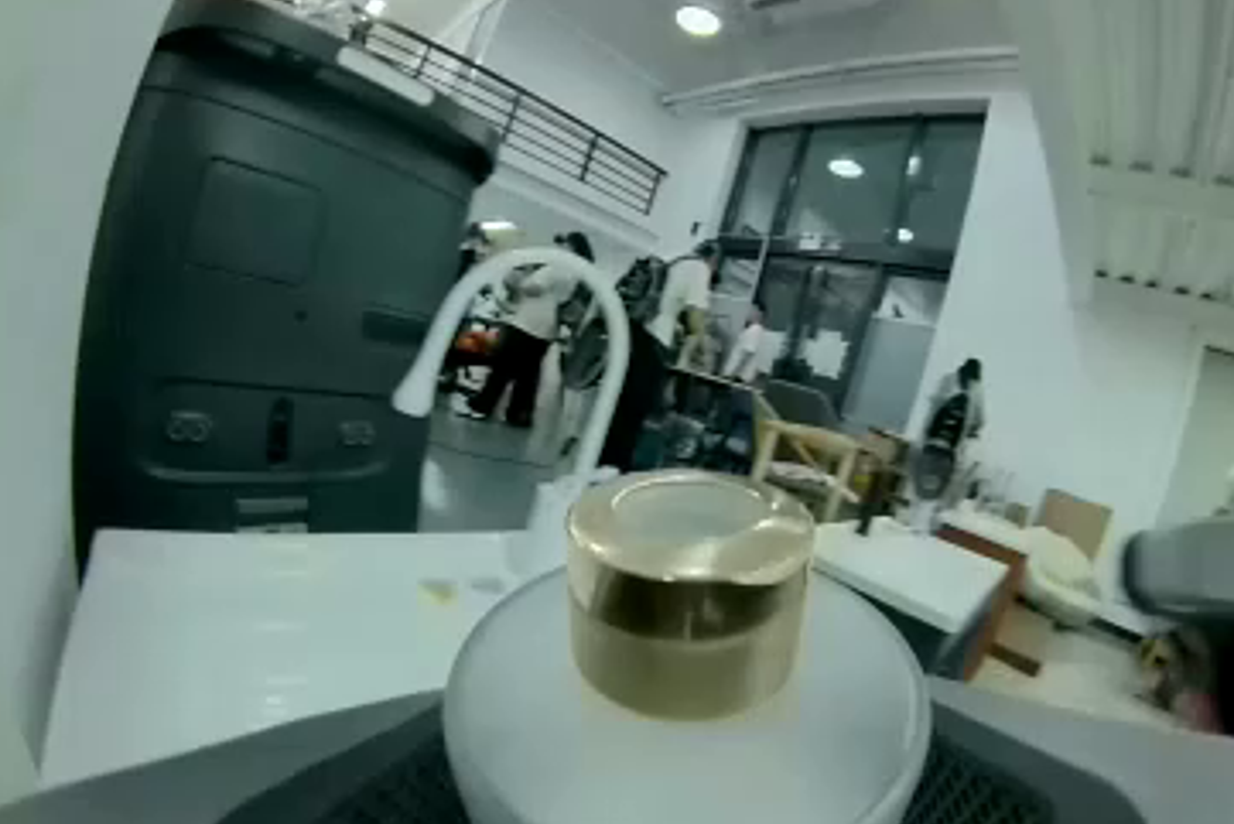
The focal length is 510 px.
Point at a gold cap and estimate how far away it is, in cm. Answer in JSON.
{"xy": [692, 589], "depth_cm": 6.4}
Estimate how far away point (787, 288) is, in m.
5.643
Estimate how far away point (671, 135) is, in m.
6.386
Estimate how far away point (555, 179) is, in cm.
549.5
